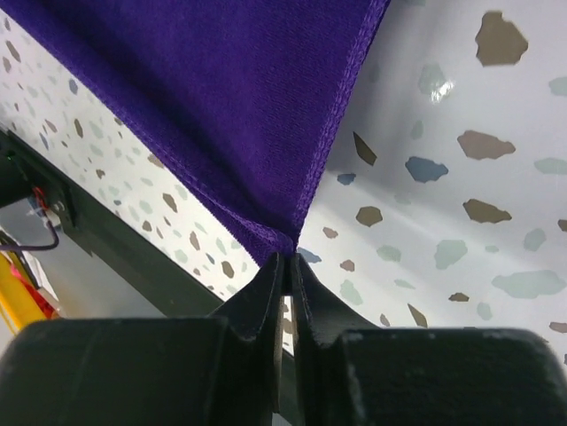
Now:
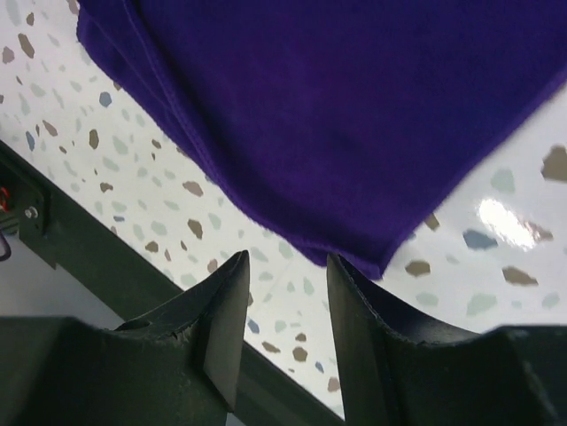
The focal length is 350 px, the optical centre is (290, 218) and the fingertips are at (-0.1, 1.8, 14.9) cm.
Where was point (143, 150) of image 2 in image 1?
[112, 130]
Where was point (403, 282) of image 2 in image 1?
[360, 235]
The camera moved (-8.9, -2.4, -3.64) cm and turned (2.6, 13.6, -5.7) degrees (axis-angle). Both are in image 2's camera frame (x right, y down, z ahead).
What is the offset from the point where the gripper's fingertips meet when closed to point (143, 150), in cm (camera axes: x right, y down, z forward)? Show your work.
Same point in image 1: (112, 130)
Lens distortion: small
With the camera's turn undone = (112, 130) rotated by (-2.6, -13.6, 5.7) degrees = (5, 109)
Shift in x = 5 - 143 = -138 px
Pixels from centre = 5 - 290 = -285 px
Depth = (focal length * move right - pixels from centre * move ahead) / shift = (350 * (-8.9) - (-285) * (-3.64)) / (-138) = (-3115 - 1037.4) / (-138) = -4152.4 / (-138) = 30.1 cm
Right of the camera = (x - centre x) * depth / focal length = (143 - 290) * 30.1 / 350 = -12.6 cm
Down from the camera = (y - centre y) * depth / focal length = (150 - 218) * 30.1 / 350 = -5.8 cm
From the fingertips = (right, down, depth) - fingertips = (-12.6, -5.8, 30.1) - (-0.1, 1.8, 14.9) = (-12.5, -7.6, 15.2) cm
Between the fingers? no
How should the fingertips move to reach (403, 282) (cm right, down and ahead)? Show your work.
Same point in image 1: (360, 235)
Lens distortion: small
With the camera's turn undone = (360, 235) rotated by (-2.6, -13.6, 5.7) degrees = (273, 253)
Shift in x = 273 - 403 = -130 px
Pixels from centre = 273 - 290 = -17 px
Depth = (focal length * move right - pixels from centre * move ahead) / shift = (350 * (-8.9) - (-17) * (-3.64)) / (-130) = (-3115 - 61.88) / (-130) = -3176.88 / (-130) = 24.4 cm
Right of the camera = (x - centre x) * depth / focal length = (403 - 290) * 24.4 / 350 = 7.9 cm
Down from the camera = (y - centre y) * depth / focal length = (282 - 218) * 24.4 / 350 = 4.5 cm
From the fingertips = (right, down, depth) - fingertips = (7.9, 4.5, 24.4) - (-0.1, 1.8, 14.9) = (8.0, 2.7, 9.5) cm
Between the fingers? no
